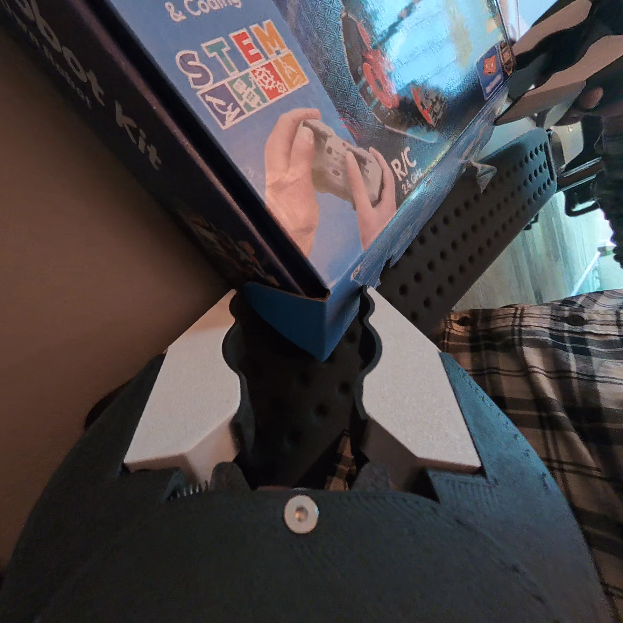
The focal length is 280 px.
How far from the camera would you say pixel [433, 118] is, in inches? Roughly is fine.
7 in
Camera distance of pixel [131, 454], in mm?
60 mm
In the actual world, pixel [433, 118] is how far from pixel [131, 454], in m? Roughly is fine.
0.21 m
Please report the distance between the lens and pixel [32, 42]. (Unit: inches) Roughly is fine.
4 in
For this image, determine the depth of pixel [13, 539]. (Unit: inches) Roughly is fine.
4 in
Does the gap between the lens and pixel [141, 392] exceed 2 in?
yep
